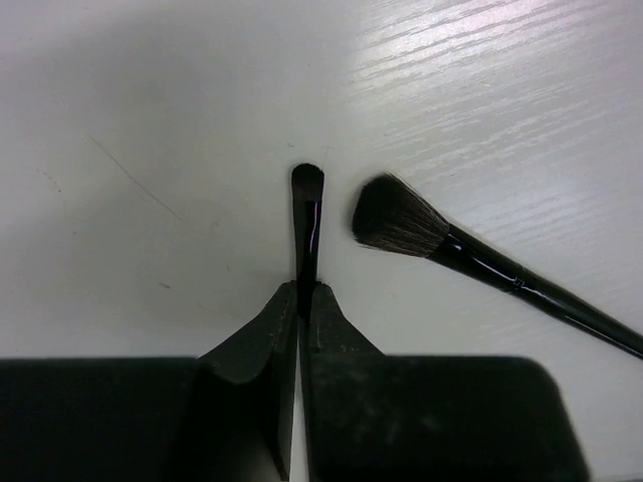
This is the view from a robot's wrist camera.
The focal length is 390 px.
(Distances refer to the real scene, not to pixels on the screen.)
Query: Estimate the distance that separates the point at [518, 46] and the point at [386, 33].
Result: 1.6 in
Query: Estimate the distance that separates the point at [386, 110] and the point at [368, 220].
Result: 1.4 in
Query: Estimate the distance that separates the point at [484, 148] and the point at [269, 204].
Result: 3.0 in
